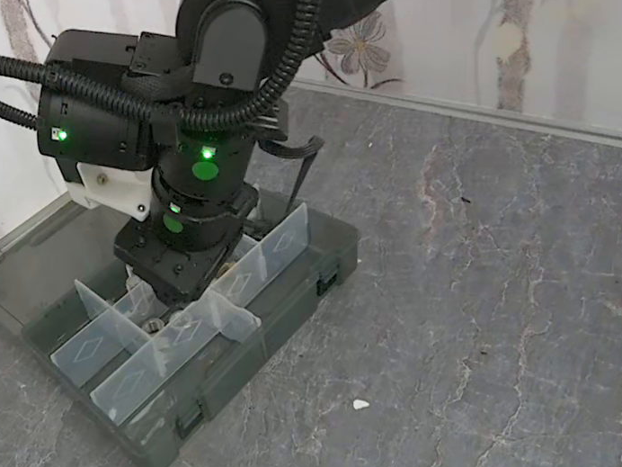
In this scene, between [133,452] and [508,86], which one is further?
[508,86]

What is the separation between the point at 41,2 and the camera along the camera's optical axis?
0.73m

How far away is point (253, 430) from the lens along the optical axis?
1.719 ft

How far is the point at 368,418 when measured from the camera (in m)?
0.53

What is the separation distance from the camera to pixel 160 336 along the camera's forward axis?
530 millimetres

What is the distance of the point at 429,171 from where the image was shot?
2.515 feet

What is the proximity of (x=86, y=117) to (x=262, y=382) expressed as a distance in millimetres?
322

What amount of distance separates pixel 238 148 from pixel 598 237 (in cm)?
46.0

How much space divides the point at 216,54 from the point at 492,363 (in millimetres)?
391

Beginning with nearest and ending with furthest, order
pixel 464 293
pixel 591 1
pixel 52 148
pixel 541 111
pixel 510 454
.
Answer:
pixel 52 148
pixel 510 454
pixel 464 293
pixel 591 1
pixel 541 111

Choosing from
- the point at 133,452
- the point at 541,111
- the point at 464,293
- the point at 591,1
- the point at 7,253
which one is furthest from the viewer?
the point at 541,111

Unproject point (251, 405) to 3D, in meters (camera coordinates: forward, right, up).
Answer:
(0.542, -0.056, -0.142)

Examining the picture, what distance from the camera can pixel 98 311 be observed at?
580 millimetres

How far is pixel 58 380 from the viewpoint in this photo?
519 mm

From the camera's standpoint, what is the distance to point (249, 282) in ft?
2.01

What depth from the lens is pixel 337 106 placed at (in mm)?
895

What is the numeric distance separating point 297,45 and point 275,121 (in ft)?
0.17

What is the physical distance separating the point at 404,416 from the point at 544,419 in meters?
0.10

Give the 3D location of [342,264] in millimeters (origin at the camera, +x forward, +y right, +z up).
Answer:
(625, 23, -29)

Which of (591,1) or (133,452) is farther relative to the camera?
(591,1)

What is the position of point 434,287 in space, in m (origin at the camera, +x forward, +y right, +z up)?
(0.634, 0.107, -0.048)

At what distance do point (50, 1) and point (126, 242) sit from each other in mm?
506

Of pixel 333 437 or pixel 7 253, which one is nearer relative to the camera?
pixel 333 437
